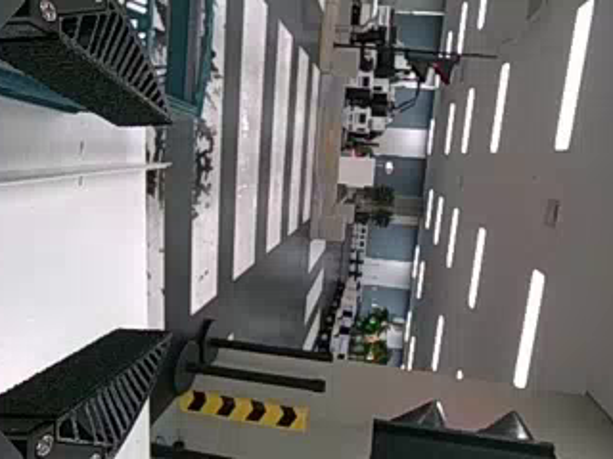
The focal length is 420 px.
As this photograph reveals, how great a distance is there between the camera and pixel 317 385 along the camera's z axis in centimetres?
240.5

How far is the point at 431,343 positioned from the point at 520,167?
534.7cm

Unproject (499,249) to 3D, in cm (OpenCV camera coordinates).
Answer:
(248.4, 26.0, 527.7)

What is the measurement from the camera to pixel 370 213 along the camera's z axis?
13830mm

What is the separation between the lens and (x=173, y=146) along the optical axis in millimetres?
2197

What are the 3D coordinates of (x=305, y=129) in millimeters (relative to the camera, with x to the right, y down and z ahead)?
(-9, -1331, 5492)

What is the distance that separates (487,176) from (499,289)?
6.373 ft

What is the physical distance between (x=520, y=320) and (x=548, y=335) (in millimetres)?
757

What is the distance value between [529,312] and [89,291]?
4323 millimetres

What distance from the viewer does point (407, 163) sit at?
13.203 m

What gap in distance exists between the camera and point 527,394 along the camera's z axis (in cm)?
283.2

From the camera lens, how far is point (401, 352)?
12.839 m

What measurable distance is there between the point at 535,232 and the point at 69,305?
4.473 meters

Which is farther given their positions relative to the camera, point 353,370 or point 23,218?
point 353,370

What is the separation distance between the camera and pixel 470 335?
20.379 feet

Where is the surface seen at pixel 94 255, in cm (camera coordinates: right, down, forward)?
(-27.6, 3.4, 54.8)

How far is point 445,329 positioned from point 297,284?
3503 millimetres

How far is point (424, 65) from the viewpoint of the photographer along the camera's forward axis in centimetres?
603.3

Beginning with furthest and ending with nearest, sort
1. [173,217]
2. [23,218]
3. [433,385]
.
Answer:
[433,385]
[173,217]
[23,218]

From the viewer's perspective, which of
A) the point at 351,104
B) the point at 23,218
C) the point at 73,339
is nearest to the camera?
the point at 23,218

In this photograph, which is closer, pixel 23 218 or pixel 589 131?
pixel 23 218

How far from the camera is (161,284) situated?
7.321ft

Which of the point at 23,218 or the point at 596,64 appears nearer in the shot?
the point at 23,218
